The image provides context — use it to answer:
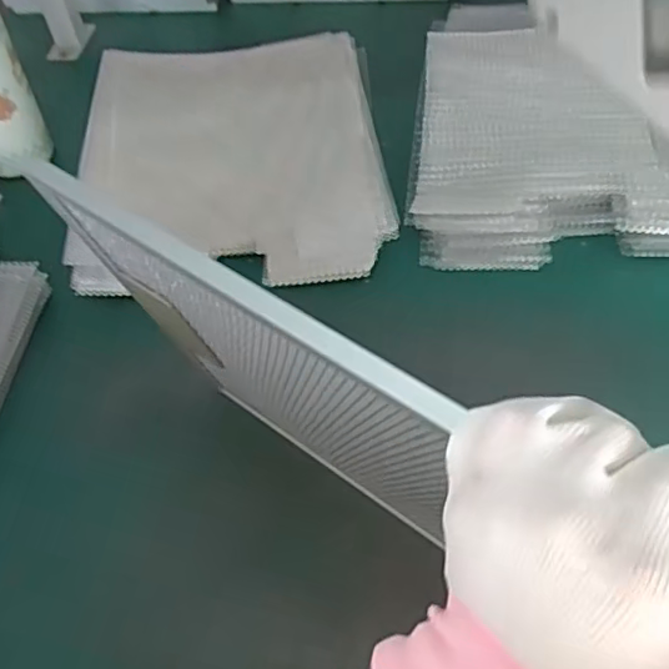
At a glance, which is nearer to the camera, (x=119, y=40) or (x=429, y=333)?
(x=429, y=333)

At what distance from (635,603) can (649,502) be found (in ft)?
0.08

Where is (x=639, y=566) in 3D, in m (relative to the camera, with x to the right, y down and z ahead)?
(0.074, 0.056, 0.173)

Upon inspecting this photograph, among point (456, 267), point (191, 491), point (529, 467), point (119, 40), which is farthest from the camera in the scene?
point (119, 40)

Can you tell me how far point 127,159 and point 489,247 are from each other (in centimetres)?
36.2

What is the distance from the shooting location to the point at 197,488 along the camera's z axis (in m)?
0.54

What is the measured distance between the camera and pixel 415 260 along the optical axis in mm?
614

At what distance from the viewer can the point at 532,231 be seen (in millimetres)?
606

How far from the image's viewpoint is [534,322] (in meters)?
0.57

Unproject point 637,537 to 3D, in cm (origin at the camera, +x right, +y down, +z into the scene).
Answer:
(7.5, 5.0, 17.6)

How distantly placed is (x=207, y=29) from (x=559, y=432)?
3.002 feet

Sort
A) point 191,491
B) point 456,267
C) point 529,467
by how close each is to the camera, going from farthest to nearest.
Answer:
point 456,267 > point 191,491 > point 529,467

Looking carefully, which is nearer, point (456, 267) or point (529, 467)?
point (529, 467)

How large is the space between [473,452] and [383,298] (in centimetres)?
37.9

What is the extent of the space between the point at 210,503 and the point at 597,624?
0.41m

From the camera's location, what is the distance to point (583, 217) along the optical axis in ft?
1.96

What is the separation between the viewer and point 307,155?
69.3 cm

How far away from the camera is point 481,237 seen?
611 millimetres

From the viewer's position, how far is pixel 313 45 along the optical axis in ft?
2.65

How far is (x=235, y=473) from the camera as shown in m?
0.56

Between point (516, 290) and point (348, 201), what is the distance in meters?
0.17

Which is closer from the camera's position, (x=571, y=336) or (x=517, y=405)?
(x=517, y=405)

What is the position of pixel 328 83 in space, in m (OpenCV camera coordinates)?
(-0.006, -0.267, 0.758)
